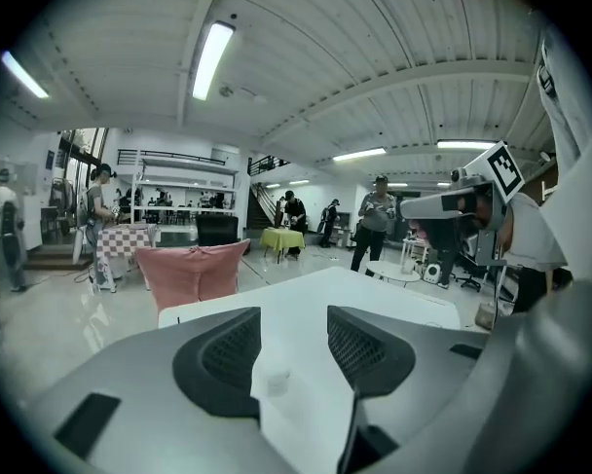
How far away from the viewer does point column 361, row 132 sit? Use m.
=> 2.837 m
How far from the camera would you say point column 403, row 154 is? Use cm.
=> 299.5 cm
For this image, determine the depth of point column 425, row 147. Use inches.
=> 100.4 in
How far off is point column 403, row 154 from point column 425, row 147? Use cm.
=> 57.3 cm
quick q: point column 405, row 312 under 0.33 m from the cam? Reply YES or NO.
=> NO
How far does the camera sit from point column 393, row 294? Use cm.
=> 53.5 cm
